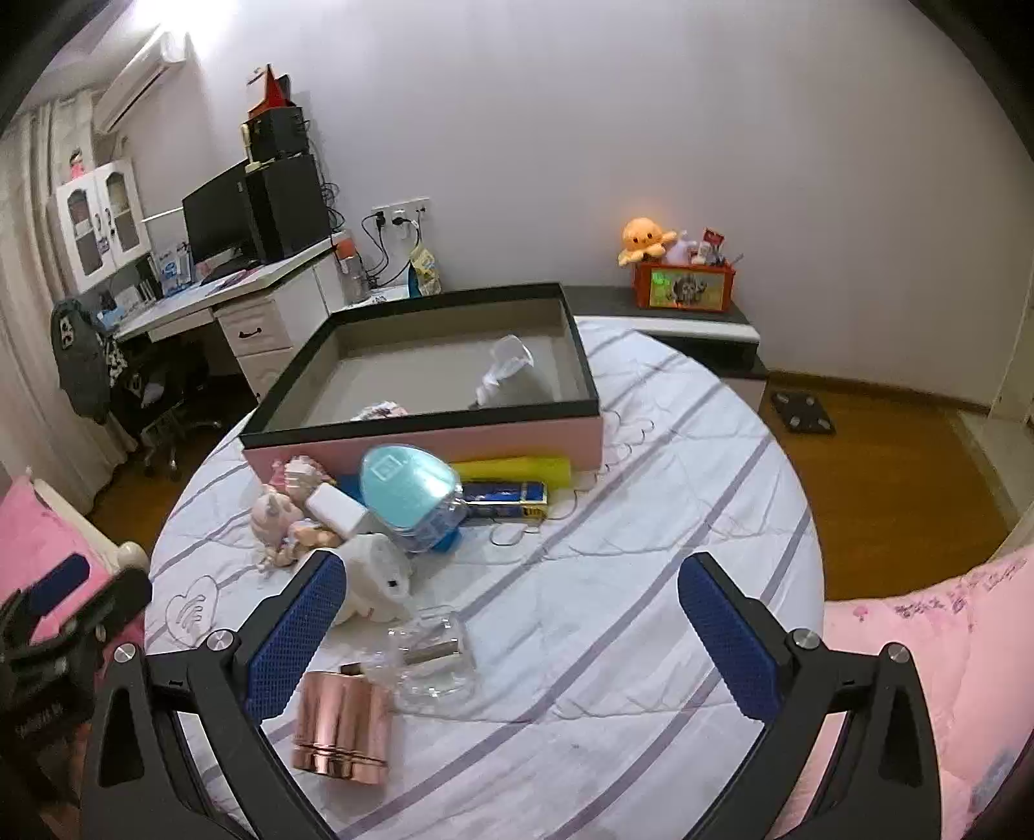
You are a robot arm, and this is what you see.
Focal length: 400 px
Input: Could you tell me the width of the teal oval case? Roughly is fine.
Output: 51 mm
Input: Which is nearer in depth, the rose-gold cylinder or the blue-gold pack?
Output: the rose-gold cylinder
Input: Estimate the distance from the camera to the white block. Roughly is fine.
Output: 229 mm
